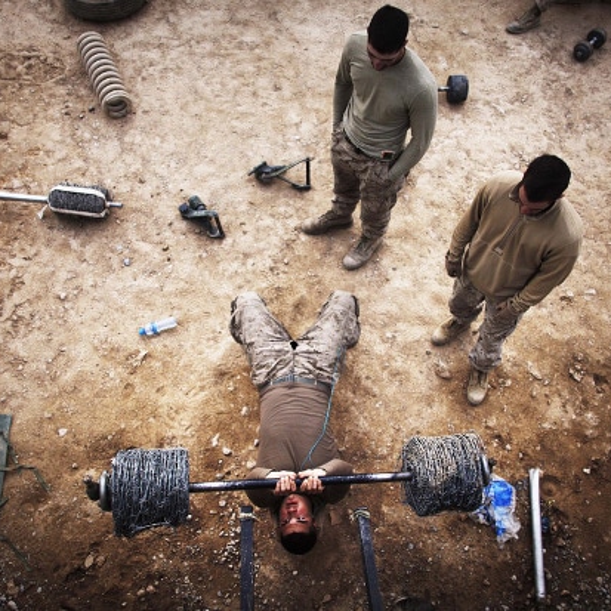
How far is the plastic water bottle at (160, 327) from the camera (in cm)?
493.0
